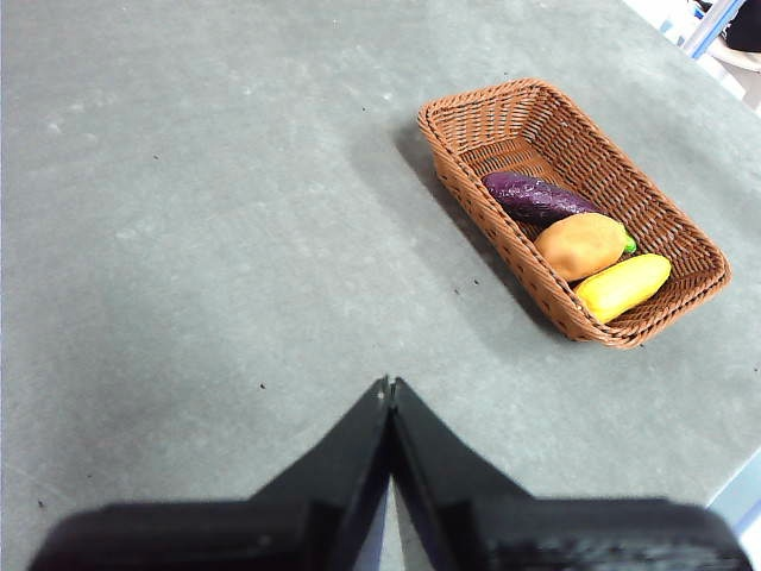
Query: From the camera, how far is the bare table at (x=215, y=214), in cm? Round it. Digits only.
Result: 47
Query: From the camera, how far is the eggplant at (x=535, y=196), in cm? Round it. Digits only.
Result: 52
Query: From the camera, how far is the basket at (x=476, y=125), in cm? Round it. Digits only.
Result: 58
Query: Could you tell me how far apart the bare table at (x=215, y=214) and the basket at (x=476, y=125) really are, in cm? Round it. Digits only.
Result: 29
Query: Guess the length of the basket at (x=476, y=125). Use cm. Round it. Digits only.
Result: 29
